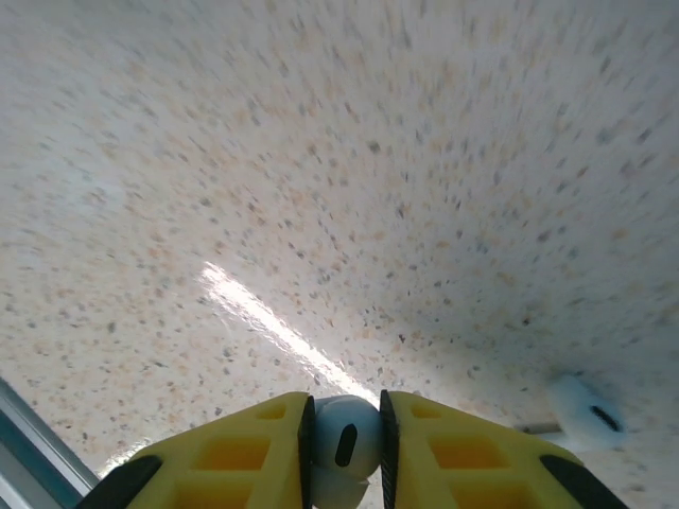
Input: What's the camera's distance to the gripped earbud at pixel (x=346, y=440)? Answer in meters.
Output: I'd say 0.082 meters.
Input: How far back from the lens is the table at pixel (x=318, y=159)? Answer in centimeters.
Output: About 15.1 centimeters from the camera.
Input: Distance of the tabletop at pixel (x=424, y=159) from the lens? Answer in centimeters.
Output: 14.0 centimeters or so.
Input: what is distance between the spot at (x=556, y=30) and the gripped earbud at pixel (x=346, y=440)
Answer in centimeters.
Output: Roughly 13.2 centimeters in a straight line.
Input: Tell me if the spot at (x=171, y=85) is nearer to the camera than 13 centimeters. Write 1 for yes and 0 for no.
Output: 0
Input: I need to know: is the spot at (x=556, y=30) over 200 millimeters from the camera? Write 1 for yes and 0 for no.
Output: 0
